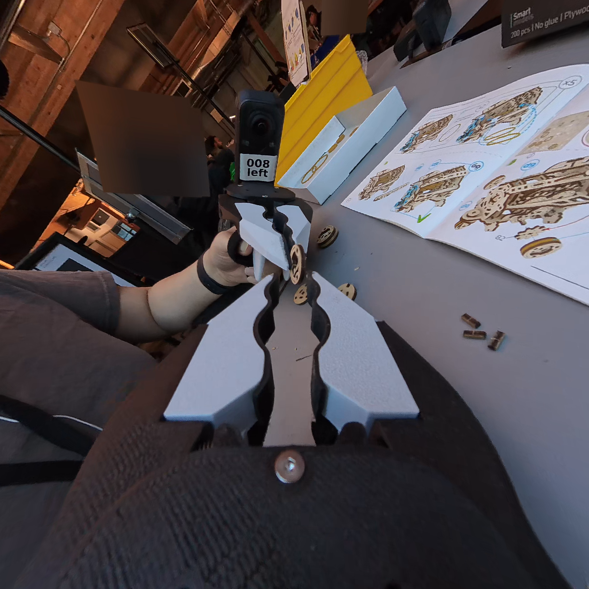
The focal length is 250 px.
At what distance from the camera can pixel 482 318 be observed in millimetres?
122

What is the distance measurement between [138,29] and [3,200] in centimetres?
425.0

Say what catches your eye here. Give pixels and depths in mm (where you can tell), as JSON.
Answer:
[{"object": "yellow bin", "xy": [321, 105], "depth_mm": 461}, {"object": "open instruction booklet", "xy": [478, 178], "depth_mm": 170}, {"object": "white tray", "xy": [344, 140]}]

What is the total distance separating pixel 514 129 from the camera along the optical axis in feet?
0.557

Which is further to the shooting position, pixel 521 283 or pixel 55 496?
pixel 55 496

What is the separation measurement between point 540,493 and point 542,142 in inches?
7.24

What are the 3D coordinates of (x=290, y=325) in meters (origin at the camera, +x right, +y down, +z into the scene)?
(-0.004, 0.030, 0.236)

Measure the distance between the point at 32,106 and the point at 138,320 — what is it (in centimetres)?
563.5

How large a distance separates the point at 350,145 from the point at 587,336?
0.320 metres

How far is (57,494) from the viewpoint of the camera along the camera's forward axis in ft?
0.652

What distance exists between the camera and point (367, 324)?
9.4 centimetres

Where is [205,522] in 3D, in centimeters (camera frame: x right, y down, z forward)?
(-1.5, 4.0, 4.3)

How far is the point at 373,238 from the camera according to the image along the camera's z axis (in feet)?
0.729

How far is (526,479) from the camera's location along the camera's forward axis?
8.4 centimetres

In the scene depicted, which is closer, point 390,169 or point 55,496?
point 55,496

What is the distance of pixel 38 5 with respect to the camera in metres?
3.061

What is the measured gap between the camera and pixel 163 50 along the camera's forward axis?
2.061 meters

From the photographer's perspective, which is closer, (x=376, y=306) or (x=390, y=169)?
(x=376, y=306)
